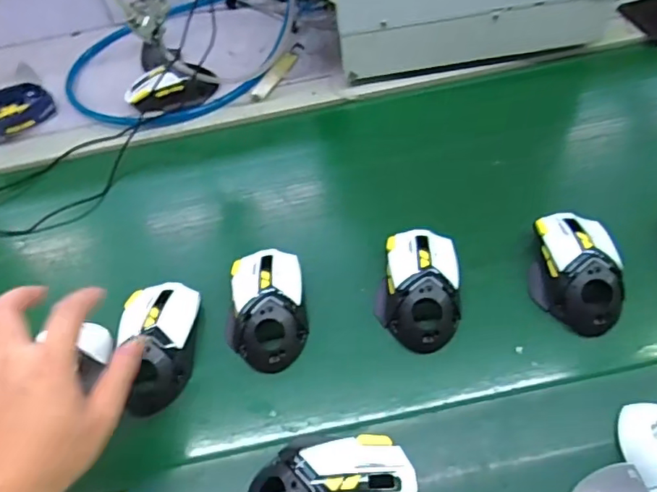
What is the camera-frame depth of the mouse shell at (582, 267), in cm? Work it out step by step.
Opposite edges: (576, 214), (576, 334)
Real size across the view ~ 10.7 cm
Size in the image = 334 - 214 = 120 px
Focal length ~ 540 px
Depth = focal length * real size / size in the image = 540 * 10.7 / 120 = 48.1 cm
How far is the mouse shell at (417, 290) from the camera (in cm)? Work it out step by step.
Opposite edges: (419, 228), (419, 353)
Real size across the view ~ 11.3 cm
Size in the image = 353 - 228 = 125 px
Depth = focal length * real size / size in the image = 540 * 11.3 / 125 = 48.8 cm
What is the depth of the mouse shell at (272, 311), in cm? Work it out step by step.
Opposite edges: (268, 248), (268, 373)
Real size across the view ~ 11.3 cm
Size in the image = 373 - 248 = 125 px
Depth = focal length * real size / size in the image = 540 * 11.3 / 125 = 48.8 cm
